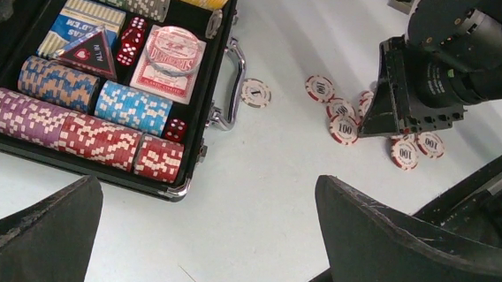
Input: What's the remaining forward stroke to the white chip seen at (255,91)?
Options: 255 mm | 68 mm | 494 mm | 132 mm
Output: 255 mm
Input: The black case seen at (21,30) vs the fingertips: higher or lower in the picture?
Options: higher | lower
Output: higher
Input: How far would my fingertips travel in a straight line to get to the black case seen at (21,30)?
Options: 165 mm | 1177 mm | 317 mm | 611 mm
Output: 317 mm
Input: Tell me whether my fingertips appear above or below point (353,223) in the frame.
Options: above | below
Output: above
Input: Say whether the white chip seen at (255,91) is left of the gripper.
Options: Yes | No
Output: No
